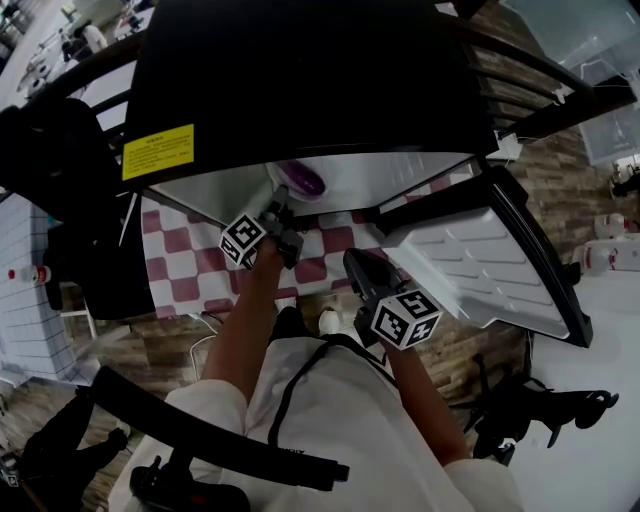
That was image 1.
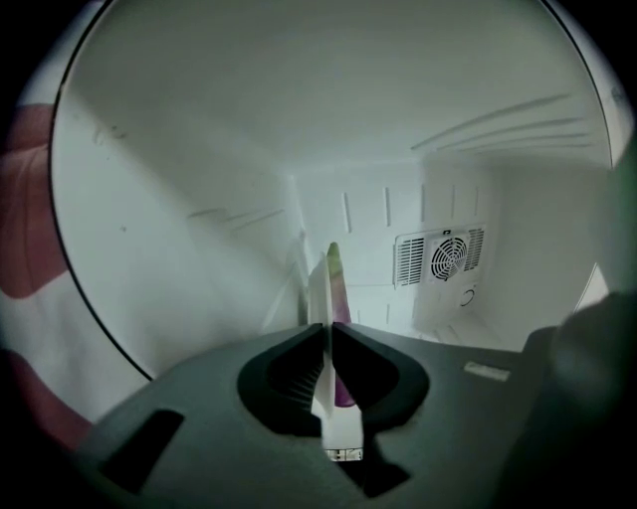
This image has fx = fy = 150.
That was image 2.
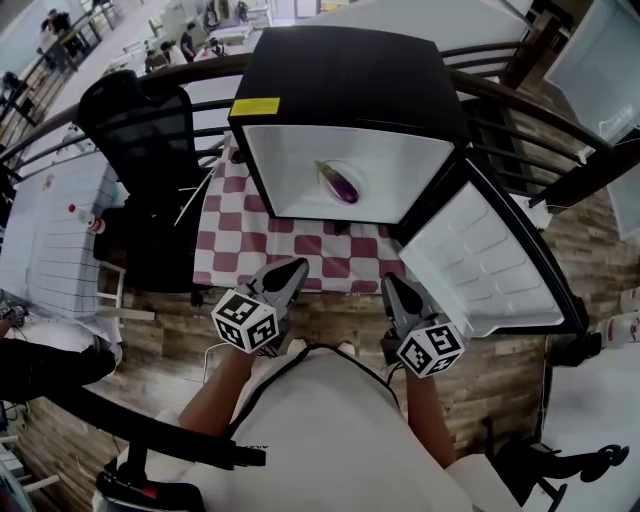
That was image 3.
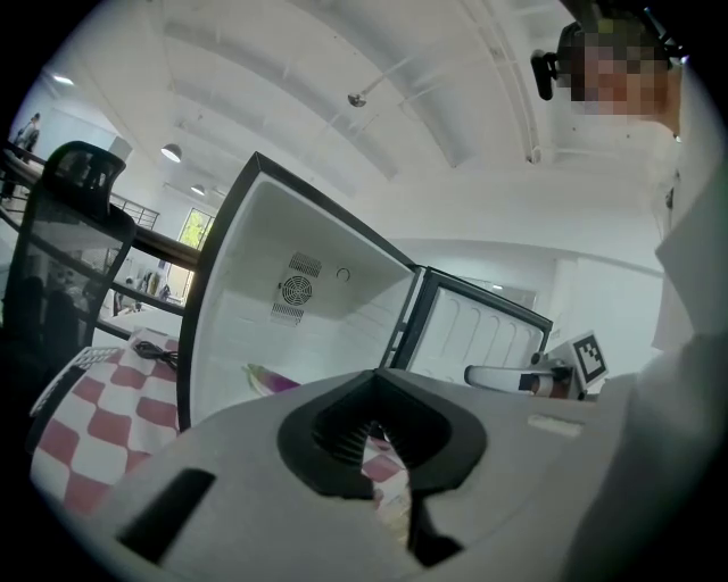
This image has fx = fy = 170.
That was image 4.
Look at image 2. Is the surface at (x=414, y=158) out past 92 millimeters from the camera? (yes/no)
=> Yes
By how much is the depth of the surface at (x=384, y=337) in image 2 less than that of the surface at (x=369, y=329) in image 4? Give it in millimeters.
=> 398
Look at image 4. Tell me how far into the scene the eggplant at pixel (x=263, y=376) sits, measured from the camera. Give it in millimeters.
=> 373
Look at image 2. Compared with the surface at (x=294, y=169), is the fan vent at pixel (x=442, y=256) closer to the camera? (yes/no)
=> No
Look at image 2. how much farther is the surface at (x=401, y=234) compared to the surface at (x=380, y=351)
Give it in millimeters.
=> 159
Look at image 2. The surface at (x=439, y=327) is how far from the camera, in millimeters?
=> 280
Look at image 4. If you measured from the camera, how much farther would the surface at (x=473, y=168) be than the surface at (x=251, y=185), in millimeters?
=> 1960
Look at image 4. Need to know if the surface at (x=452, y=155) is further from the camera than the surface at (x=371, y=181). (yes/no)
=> No
